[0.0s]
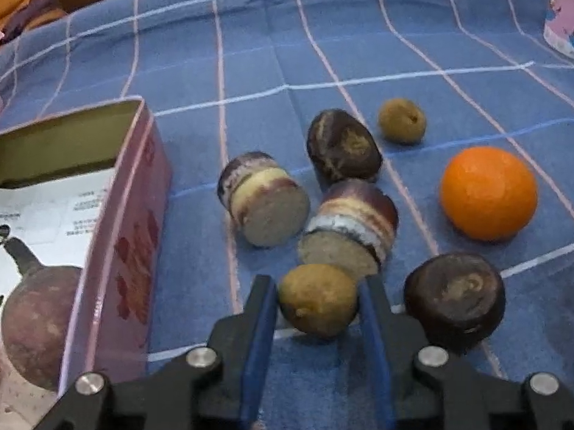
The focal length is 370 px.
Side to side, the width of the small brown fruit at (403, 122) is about 2.9 cm.
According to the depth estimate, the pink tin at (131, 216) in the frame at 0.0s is 14.1 cm from the camera.
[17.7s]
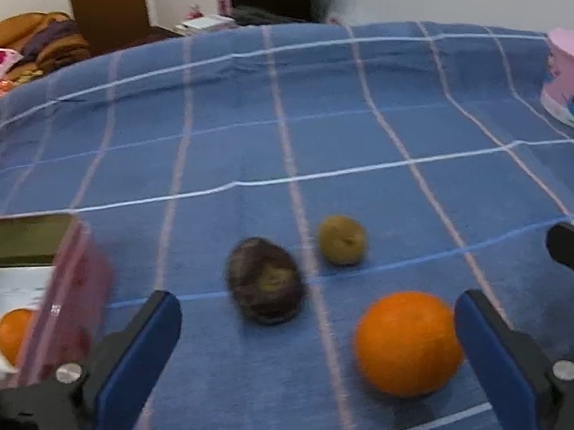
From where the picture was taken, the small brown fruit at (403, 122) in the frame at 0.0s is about 20.7 cm away.
